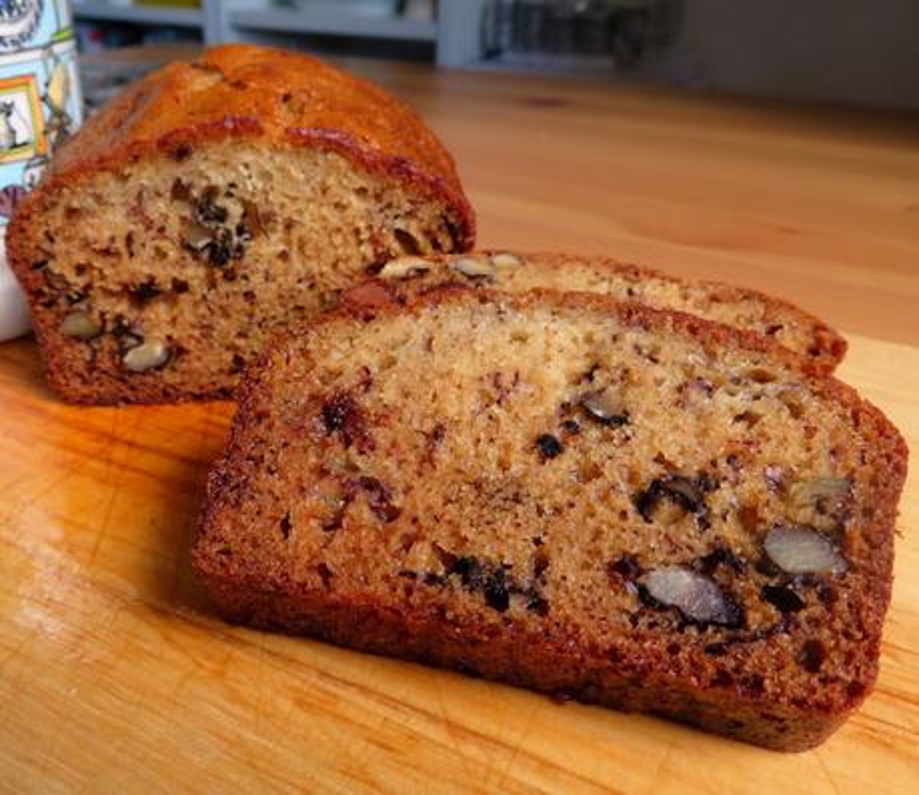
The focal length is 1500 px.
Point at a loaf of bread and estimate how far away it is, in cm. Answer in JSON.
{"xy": [565, 507], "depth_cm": 23.0}
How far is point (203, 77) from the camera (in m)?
0.289
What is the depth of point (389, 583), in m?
0.225
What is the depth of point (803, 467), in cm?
23.0
